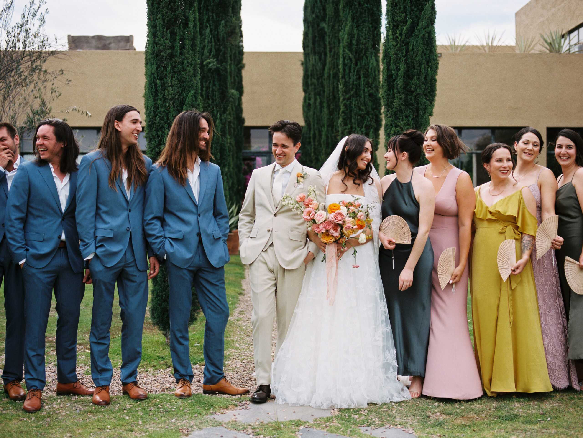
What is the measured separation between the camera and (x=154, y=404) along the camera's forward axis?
3.85 m

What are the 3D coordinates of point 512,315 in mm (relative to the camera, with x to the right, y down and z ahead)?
(1816, 791, 4176)

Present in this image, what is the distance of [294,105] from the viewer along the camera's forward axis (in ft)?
50.2

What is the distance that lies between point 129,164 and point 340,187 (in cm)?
170

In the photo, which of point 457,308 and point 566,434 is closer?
point 566,434

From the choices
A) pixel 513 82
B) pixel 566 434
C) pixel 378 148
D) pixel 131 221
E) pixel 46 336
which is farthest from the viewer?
pixel 513 82

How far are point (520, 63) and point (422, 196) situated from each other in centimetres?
1236

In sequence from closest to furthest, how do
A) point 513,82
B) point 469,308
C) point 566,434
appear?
point 566,434 < point 469,308 < point 513,82

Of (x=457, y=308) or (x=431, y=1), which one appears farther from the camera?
(x=431, y=1)

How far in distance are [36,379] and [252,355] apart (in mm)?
2394

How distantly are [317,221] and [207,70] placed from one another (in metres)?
7.29

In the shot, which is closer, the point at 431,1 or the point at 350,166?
the point at 350,166

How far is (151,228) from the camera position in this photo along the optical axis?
395cm

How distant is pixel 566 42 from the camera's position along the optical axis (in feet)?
51.2

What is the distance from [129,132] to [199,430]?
90.1 inches

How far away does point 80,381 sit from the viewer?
4590 millimetres

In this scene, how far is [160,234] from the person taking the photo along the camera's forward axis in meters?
3.96

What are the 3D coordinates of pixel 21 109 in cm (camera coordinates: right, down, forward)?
(-472, -192, 888)

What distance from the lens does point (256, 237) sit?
4125 millimetres

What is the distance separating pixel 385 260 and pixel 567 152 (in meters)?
1.90

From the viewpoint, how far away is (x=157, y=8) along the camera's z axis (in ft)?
19.1

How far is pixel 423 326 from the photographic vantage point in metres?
4.18

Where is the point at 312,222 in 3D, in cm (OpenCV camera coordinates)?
(16, 3, 393)
